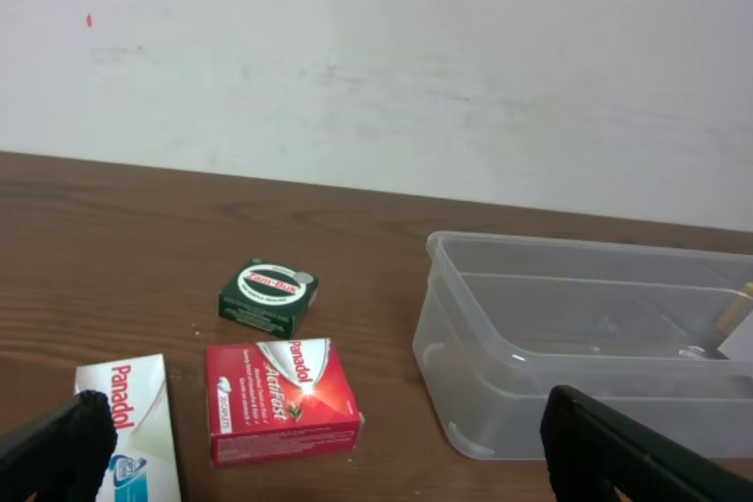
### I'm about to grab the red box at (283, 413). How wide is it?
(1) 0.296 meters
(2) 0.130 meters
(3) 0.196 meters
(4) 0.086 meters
(4)

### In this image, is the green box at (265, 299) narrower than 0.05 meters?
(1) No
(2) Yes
(1)

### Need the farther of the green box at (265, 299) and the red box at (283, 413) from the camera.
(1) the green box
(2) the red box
(1)

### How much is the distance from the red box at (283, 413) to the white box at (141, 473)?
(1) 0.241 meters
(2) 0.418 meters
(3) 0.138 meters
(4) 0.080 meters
(4)

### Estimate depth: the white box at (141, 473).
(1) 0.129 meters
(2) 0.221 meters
(2)

